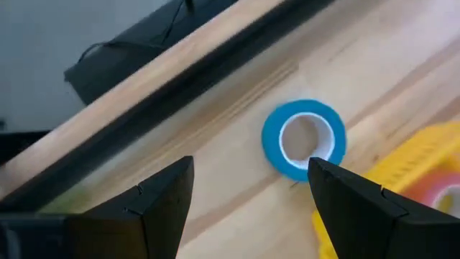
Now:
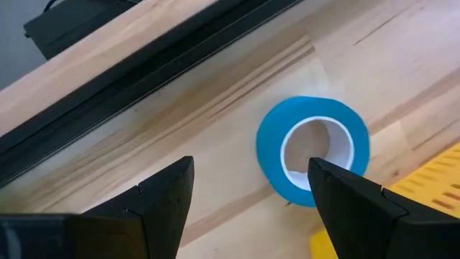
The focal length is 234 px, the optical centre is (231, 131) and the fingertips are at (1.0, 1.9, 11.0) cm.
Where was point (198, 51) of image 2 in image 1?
[211, 78]
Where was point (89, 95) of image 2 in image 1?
[133, 115]
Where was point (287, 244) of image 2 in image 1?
[293, 222]
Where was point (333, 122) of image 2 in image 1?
[316, 117]
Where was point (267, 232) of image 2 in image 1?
[276, 212]
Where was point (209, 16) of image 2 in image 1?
[218, 53]
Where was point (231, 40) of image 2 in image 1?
[234, 68]
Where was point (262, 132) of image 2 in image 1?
[266, 130]
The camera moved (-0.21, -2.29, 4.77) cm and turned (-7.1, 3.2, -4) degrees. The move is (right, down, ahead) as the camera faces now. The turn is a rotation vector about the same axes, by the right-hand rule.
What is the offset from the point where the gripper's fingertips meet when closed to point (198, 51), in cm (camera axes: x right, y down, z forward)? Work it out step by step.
Same point in image 1: (211, 78)
Lens distortion: small
With the camera's turn undone = (211, 78) rotated by (7.1, -3.2, 4) degrees = (202, 44)
Parallax in y = 44 - 51 = -7 px, too small to triangulate
Estimated depth ≈ 12.3 cm
Right of the camera = (x - centre x) * depth / focal length = (198 - 231) * 12.3 / 234 = -1.7 cm
Down from the camera = (y - centre y) * depth / focal length = (51 - 131) * 12.3 / 234 = -4.2 cm
From the fingertips = (right, down, depth) - fingertips = (-1.7, -4.2, 12.3) - (1.0, 1.9, 11.0) = (-2.7, -6.1, 1.3) cm
Between the fingers? no
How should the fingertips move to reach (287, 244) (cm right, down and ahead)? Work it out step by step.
Same point in image 1: (293, 222)
Lens distortion: small
With the camera's turn undone = (293, 222) rotated by (7.1, -3.2, 4) degrees = (272, 193)
Parallax in y = 193 - 244 = -51 px
Pixels from centre = 193 - 131 = 62 px
Depth = (focal length * move down - pixels from centre * move ahead) / parallax = (234 * (-2.29) - 62 * 4.77) / (-51) = (-535.86 - 295.74) / (-51) = -831.6 / (-51) = 16.3 cm
Right of the camera = (x - centre x) * depth / focal length = (287 - 231) * 16.3 / 234 = 3.9 cm
Down from the camera = (y - centre y) * depth / focal length = (244 - 131) * 16.3 / 234 = 7.9 cm
From the fingertips = (right, down, depth) - fingertips = (3.9, 7.9, 16.3) - (1.0, 1.9, 11.0) = (2.9, 6.0, 5.3) cm
Between the fingers? no
